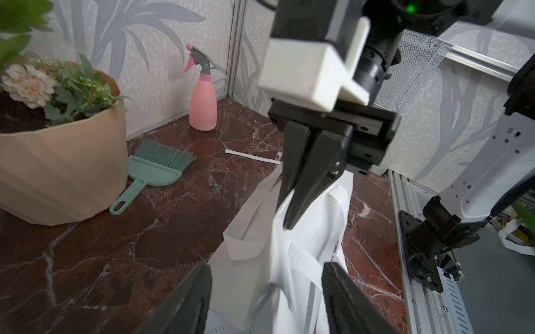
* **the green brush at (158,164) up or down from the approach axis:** down
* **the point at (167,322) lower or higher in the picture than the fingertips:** lower
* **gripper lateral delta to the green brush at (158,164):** left by 0.25m
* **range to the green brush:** 0.43m
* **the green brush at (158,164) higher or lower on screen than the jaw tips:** higher
